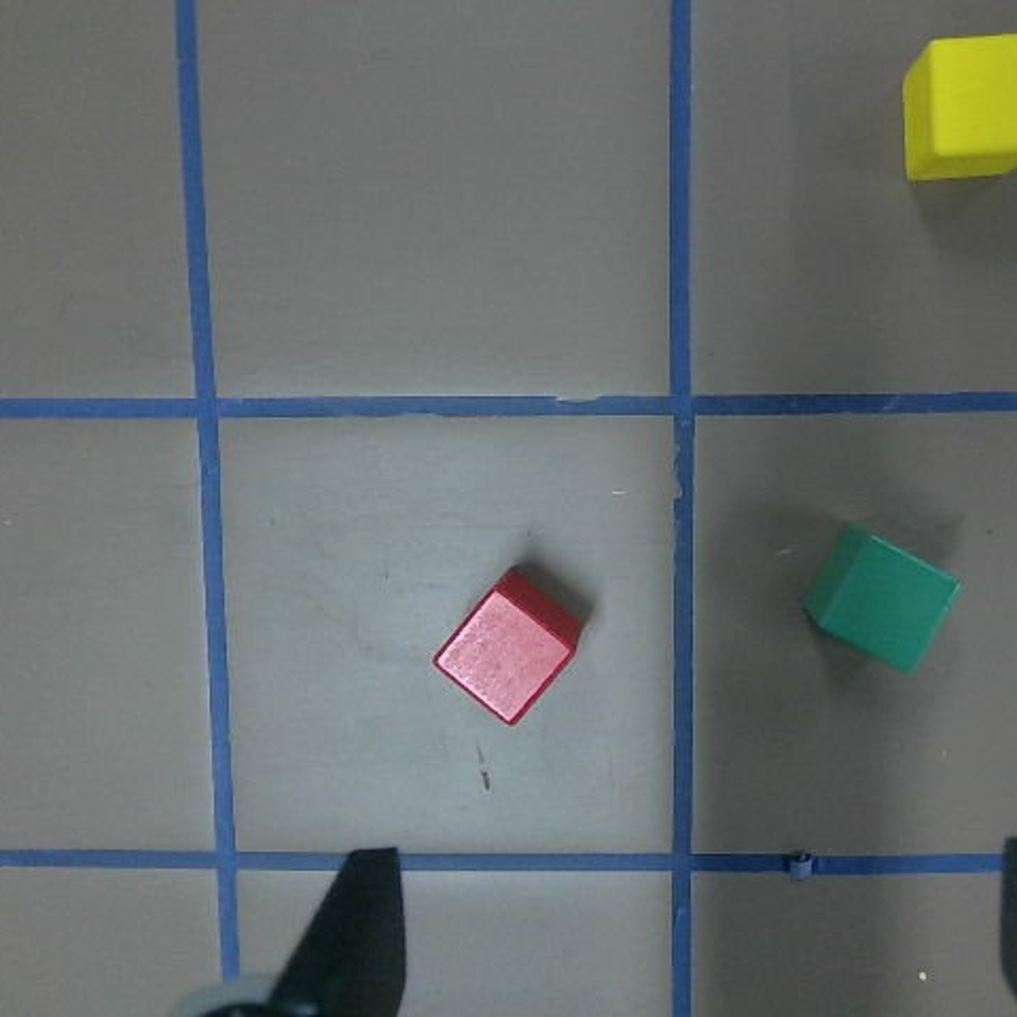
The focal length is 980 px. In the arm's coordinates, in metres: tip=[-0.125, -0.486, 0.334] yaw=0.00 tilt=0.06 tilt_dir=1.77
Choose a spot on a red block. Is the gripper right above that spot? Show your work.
Red block: pixel (520, 636)
Going straight down, the gripper lands at: (655, 586)
Error right in the image ~ -0.064 m
Error up in the image ~ -0.015 m
Image right, in the arm's axes = (cos(yaw), sin(yaw)) = (cos(0.00), sin(0.00)) = (1.000, 0.000)
Image up, in the arm's axes = (-sin(yaw), cos(yaw)) = (0.000, 1.000)
Move = error right * image right + error up * image up = -0.064 * (1.000, 0.000) + (-0.015) * (0.000, 1.000) = (-0.064, -0.015) m
Target = tip + move = (-0.125, -0.486) + (-0.064, -0.015) = (-0.189, -0.501) m
Distance to move = sqrt((-0.064)**2 + (-0.015)**2) = 0.066 m
Lined up (within 0.02 m)? 0.066 >= 0.02, so no
